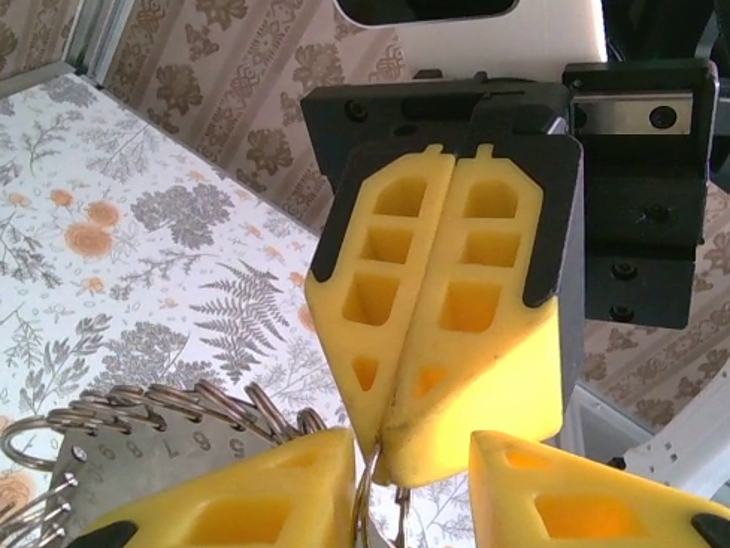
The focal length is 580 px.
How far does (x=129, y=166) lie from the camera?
25.64 inches

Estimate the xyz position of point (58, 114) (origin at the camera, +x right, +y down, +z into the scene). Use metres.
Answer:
(-0.333, -0.175, 0.645)

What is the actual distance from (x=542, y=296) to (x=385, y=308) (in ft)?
0.104

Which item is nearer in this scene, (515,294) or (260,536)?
(260,536)

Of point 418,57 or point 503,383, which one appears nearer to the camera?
point 503,383

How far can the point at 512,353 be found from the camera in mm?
98

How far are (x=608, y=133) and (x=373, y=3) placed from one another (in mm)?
64

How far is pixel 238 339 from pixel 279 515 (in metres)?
0.515

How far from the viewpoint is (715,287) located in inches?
29.51

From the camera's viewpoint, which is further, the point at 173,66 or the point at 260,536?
the point at 173,66

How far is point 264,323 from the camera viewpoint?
0.607 m

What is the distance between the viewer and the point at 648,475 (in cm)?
51.4

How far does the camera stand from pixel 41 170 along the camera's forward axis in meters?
0.578

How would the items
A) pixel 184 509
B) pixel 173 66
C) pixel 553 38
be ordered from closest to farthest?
pixel 184 509
pixel 553 38
pixel 173 66

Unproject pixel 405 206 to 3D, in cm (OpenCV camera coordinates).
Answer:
(0.9, -1.5, 12.6)

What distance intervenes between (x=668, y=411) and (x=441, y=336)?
92.8 cm

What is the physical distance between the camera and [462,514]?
581mm

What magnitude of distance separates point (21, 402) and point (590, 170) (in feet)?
1.421

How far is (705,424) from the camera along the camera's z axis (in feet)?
1.493

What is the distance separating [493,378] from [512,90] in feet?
0.233

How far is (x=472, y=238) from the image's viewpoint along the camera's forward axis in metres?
0.112

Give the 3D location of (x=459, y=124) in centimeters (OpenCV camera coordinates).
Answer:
(2.2, -3.5, 13.2)

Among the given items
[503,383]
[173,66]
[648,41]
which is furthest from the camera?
[173,66]
